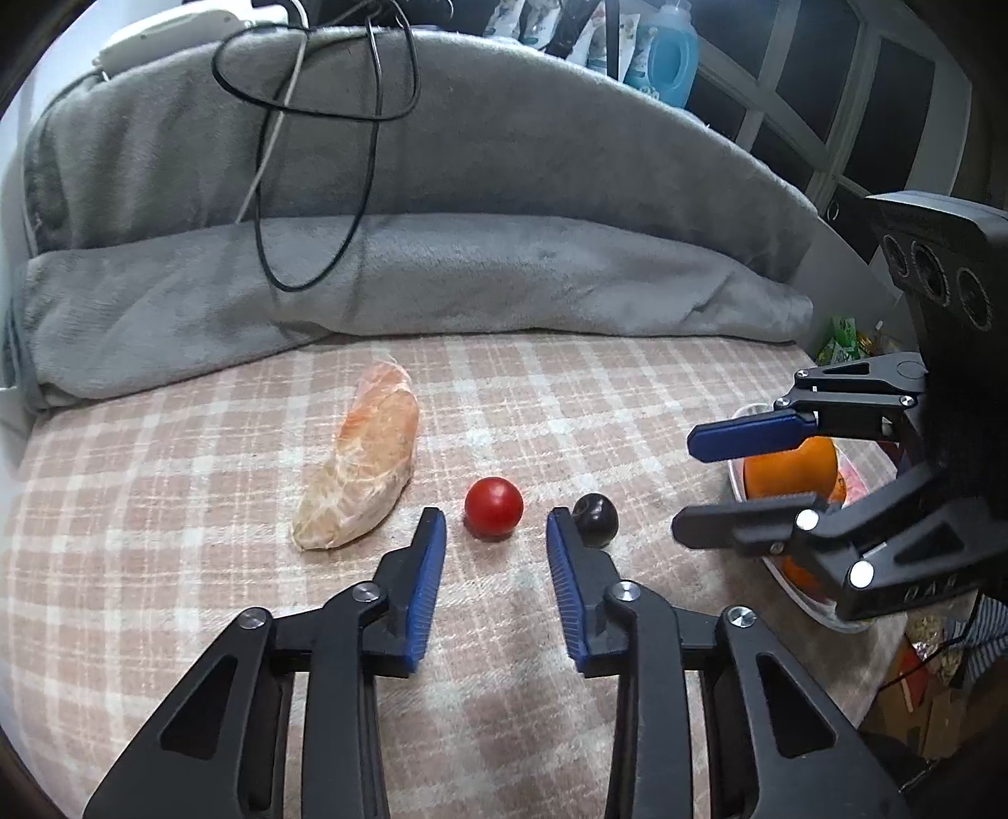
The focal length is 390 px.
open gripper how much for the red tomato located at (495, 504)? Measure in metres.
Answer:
Approximately 0.025 metres
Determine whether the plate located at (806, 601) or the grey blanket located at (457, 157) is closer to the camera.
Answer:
The plate
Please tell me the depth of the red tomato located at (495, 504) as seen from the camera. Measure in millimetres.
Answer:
Approximately 157 millimetres
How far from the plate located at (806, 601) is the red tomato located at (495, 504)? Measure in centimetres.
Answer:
Approximately 17.5 centimetres
